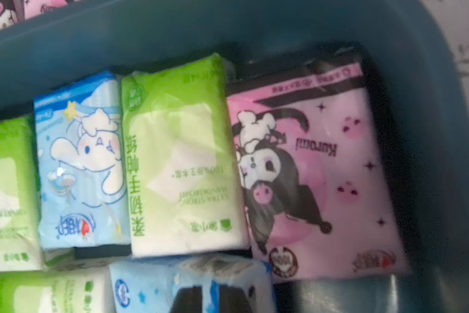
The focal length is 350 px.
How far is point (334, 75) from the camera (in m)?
0.122
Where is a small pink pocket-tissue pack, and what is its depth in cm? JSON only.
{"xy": [318, 203], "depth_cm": 11.9}
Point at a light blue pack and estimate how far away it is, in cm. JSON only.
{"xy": [78, 115], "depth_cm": 16.2}
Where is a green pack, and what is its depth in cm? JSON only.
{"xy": [181, 167], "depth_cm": 14.0}
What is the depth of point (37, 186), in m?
0.172
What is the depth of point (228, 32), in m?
0.142
